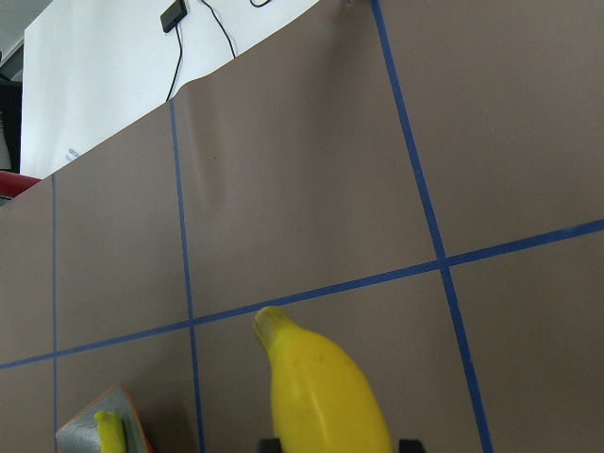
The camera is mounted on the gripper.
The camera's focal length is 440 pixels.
The photo places pixel 13,436 at a depth of 93.4 cm.
Of pixel 144,430 and pixel 444,152, the one with the larger depth is pixel 144,430.
Of pixel 420,159 and pixel 237,327, the one in front from the camera's view is pixel 420,159.
The scene depth at pixel 581,200 is 41.4 cm.
Pixel 163,365 is at a depth of 70.5 cm.
